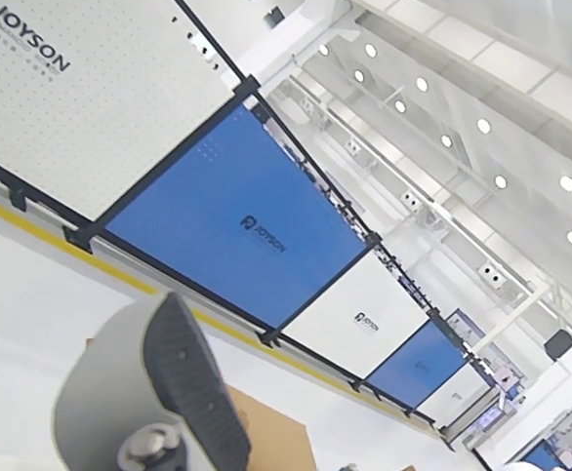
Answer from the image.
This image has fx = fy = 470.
The point at column 290, row 223 appears at a camera distance of 3.03 m.
The point at column 330, row 295 sits 3.55 m from the camera.
The point at column 345, row 137 is at a depth of 8.64 m.
In the real scene, the point at column 449, row 159 and the point at column 330, row 295 are separated by 5.69 m, point to point.
The distance between the lens and the point at column 449, row 159 is 8.28 m.
